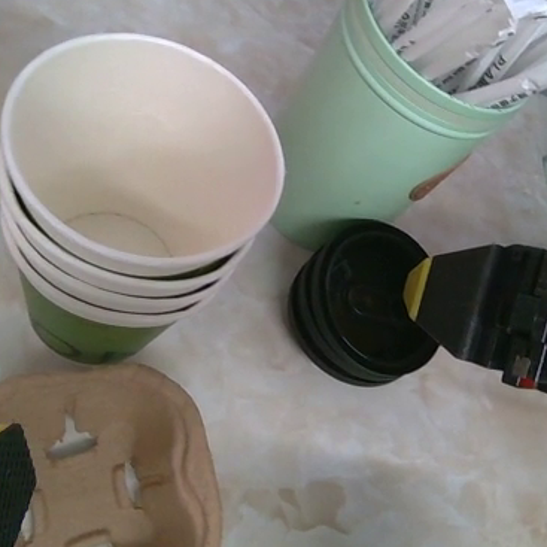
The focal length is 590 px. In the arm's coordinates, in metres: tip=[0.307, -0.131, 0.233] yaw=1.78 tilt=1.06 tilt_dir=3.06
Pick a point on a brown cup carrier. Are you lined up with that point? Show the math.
Brown cup carrier: pixel (122, 522)
Where the gripper would land if lowered vertically: (95, 541)
Error right in the image ≈ 0.011 m
Error up in the image ≈ 0.009 m
Image right, in the arm's axes = (cos(yaw), sin(yaw)) = (cos(1.78), sin(1.78)) = (-0.208, 0.978)
Image up, in the arm's axes = (-sin(yaw), cos(yaw)) = (-0.978, -0.208)
Move = error right × image right + error up × image up = 0.011 × (-0.208, 0.978) + 0.009 × (-0.978, -0.208) = (-0.011, 0.009) m
Target = tip + move = (0.307, -0.131) + (-0.011, 0.009) = (0.296, -0.122) m
Length of the move = √((-0.011)² + 0.009²) = 0.014 m
Lined up (within 0.02 m)? 0.014 < 0.02, so yes
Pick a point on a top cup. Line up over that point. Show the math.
Top cup: pixel (142, 154)
Where the gripper would land if lowered vertically: (95, 541)
Error right in the image ≈ -0.023 m (measured parallel to the ground, though from here the point appears right of the landing spot)
Error up in the image ≈ 0.140 m
Image right, in the arm's axes = (cos(yaw), sin(yaw)) = (cos(1.78), sin(1.78)) = (-0.208, 0.978)
Image up, in the arm's axes = (-sin(yaw), cos(yaw)) = (-0.978, -0.208)
Move = error right × image right + error up × image up = -0.023 × (-0.208, 0.978) + 0.140 × (-0.978, -0.208) = (-0.132, -0.052) m
Target = tip + move = (0.307, -0.131) + (-0.132, -0.052) = (0.175, -0.183) m
Length of the move = √((-0.132)² + (-0.052)²) = 0.142 m
Lined up before the move (within 0.02 m)? 0.142 ≥ 0.02, so no
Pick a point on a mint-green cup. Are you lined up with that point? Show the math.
Mint-green cup: pixel (371, 134)
Where the gripper would land if lowered vertically: (95, 541)
Error right in the image ≈ 0.083 m
Error up in the image ≈ 0.182 m
Image right, in the arm's axes = (cos(yaw), sin(yaw)) = (cos(1.78), sin(1.78)) = (-0.208, 0.978)
Image up, in the arm's axes = (-sin(yaw), cos(yaw)) = (-0.978, -0.208)
Move = error right × image right + error up × image up = 0.083 × (-0.208, 0.978) + 0.182 × (-0.978, -0.208) = (-0.195, 0.043) m
Target = tip + move = (0.307, -0.131) + (-0.195, 0.043) = (0.112, -0.088) m
Length of the move = √((-0.195)² + 0.043²) = 0.200 m
Lined up (within 0.02 m)? 0.200 ≥ 0.02, so no
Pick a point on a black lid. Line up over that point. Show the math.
Black lid: pixel (355, 328)
Where the gripper would land if lowered vertically: (95, 541)
Error right in the image ≈ 0.117 m
Error up in the image ≈ 0.112 m
Image right, in the arm's axes = (cos(yaw), sin(yaw)) = (cos(1.78), sin(1.78)) = (-0.208, 0.978)
Image up, in the arm's axes = (-sin(yaw), cos(yaw)) = (-0.978, -0.208)
Move = error right × image right + error up × image up = 0.117 × (-0.208, 0.978) + 0.112 × (-0.978, -0.208) = (-0.134, 0.091) m
Target = tip + move = (0.307, -0.131) + (-0.134, 0.091) = (0.173, -0.040) m
Length of the move = √((-0.134)² + 0.091²) = 0.162 m
Lined up before the move (within 0.02 m)? 0.162 ≥ 0.02, so no
